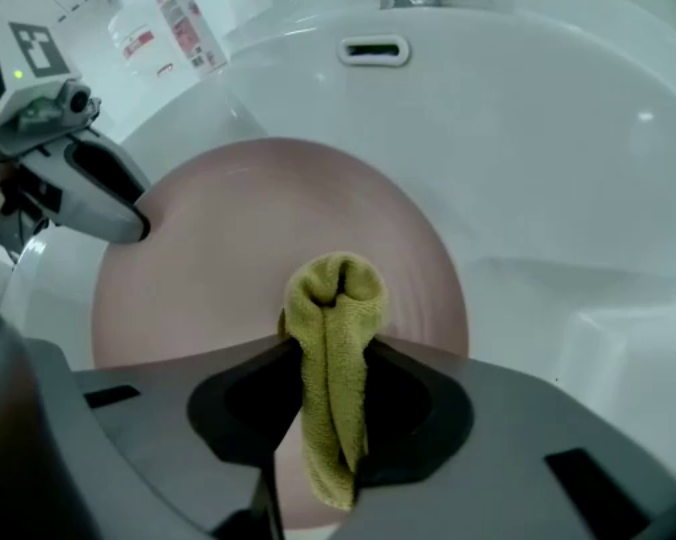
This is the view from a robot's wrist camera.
What's the camera's distance to the yellow cloth @ 335,295?
Maybe 9.6 cm.
Which object lies further away from the lens, the point at 314,76 or the point at 440,80?
The point at 314,76 is deeper.
Camera distance of the point at 304,88?
The point at 304,88 sits about 13.0 cm away.
Distance between the point at 304,88 and the yellow cloth @ 335,295 please
Best guess: 17.2 cm.
i need the depth for the point at 410,126
9.9 cm from the camera.
